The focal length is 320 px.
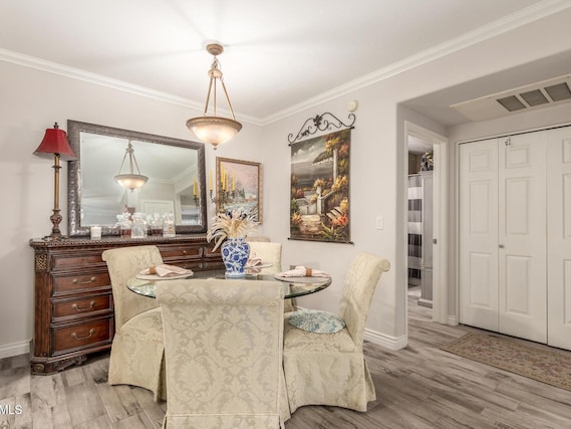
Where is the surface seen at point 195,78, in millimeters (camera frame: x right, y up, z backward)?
(-918, 1369, -3217)

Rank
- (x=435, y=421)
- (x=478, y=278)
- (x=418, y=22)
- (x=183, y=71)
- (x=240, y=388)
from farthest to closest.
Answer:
(x=478, y=278), (x=183, y=71), (x=418, y=22), (x=435, y=421), (x=240, y=388)

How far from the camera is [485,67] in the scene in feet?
8.29

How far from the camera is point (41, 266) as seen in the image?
7.96ft

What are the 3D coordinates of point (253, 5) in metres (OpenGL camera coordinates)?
(-0.22, 1.40, -2.15)

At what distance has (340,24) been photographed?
2.38m

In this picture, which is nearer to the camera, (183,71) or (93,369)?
(93,369)

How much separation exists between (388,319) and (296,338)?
4.79 feet

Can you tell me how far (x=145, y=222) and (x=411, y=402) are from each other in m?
2.83

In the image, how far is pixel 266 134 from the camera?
4.54 metres

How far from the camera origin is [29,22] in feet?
7.42

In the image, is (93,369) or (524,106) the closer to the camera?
(93,369)

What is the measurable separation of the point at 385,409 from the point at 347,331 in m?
0.54

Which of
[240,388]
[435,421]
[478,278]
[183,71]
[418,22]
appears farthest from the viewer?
[478,278]

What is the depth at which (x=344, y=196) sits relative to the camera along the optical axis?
137 inches

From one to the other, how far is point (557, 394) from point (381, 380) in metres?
1.18

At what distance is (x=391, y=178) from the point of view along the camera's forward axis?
311 centimetres

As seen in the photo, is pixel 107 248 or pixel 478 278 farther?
pixel 478 278

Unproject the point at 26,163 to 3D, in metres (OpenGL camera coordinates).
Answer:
(-2.30, 0.45, -2.76)

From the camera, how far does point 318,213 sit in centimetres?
378

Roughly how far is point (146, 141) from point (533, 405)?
3.97 metres

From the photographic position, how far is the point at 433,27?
244 cm

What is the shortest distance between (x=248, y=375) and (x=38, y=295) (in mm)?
1967
